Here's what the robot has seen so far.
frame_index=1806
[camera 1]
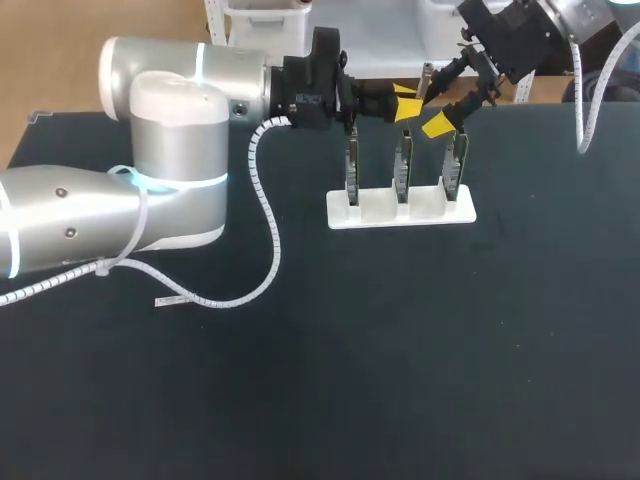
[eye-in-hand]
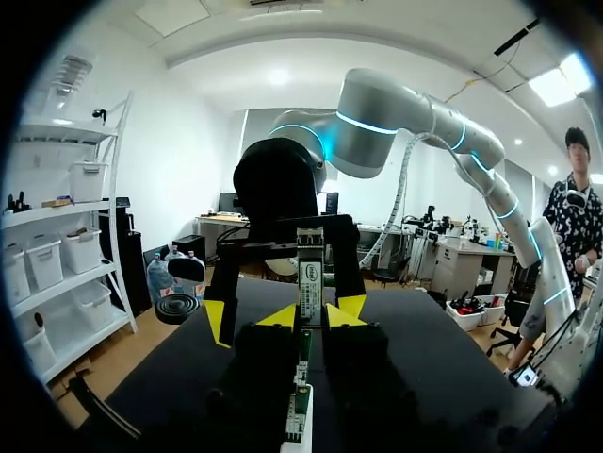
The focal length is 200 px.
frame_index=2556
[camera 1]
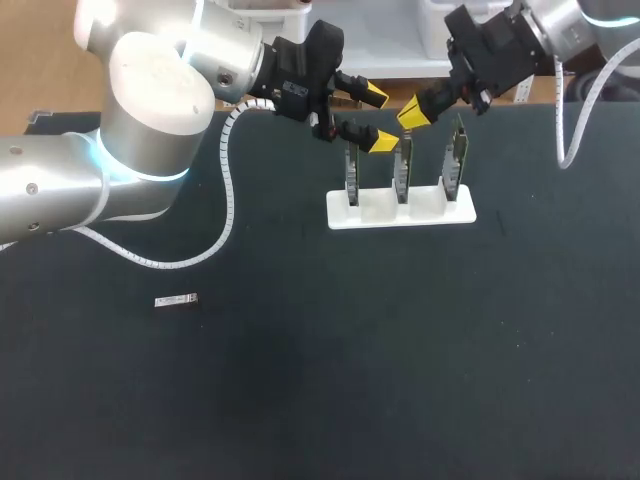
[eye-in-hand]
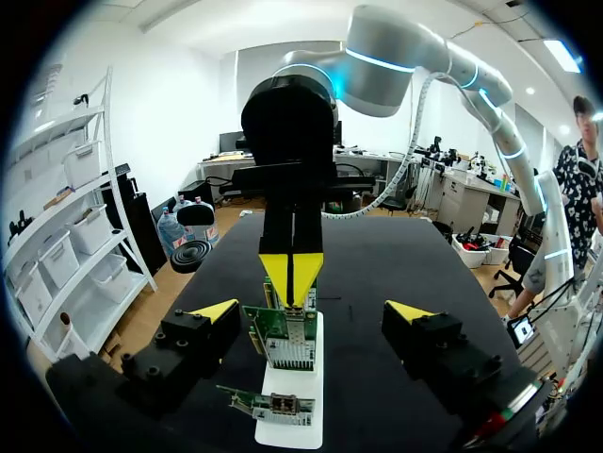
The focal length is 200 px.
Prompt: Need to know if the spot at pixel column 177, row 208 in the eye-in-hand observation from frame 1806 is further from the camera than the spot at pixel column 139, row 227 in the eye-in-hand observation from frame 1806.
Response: yes

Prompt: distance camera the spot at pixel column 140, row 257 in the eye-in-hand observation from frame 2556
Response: Depth: 3.6 feet.

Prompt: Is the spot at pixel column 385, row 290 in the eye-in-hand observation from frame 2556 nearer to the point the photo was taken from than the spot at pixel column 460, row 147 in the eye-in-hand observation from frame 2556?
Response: yes

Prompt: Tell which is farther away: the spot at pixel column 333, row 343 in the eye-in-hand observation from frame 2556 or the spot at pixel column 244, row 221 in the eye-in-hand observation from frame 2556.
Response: That's the spot at pixel column 244, row 221 in the eye-in-hand observation from frame 2556.

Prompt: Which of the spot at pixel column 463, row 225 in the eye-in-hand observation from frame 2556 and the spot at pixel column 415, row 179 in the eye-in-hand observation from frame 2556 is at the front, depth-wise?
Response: It's the spot at pixel column 463, row 225 in the eye-in-hand observation from frame 2556.

